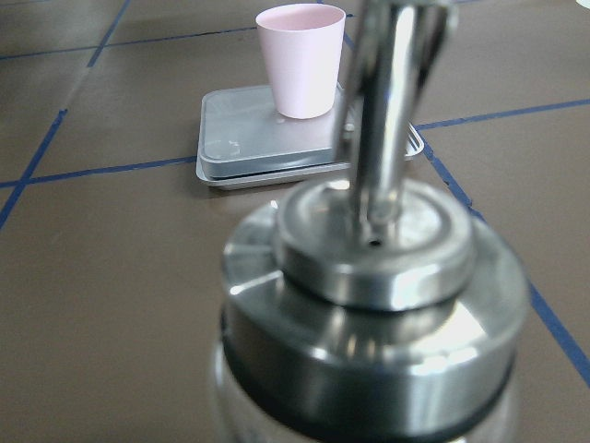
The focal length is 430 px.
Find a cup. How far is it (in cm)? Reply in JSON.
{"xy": [300, 34], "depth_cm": 33.5}
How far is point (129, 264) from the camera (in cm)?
32.7
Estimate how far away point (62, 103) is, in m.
0.560
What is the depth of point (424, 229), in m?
0.178
